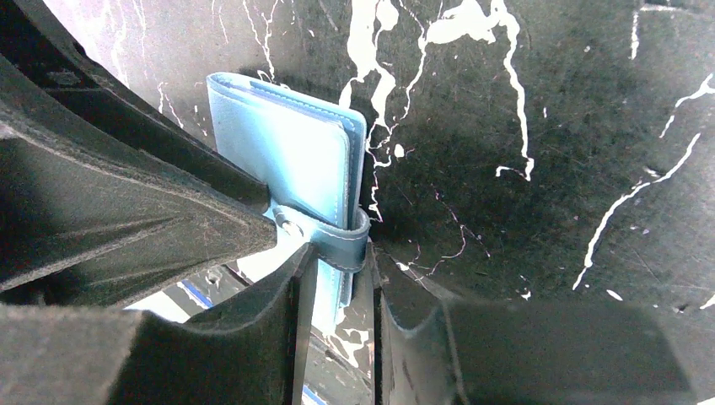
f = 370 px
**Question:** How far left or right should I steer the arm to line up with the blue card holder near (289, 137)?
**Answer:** Roughly 1.7 cm left.

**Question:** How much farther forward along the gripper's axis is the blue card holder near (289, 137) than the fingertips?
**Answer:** Still 2.3 cm.

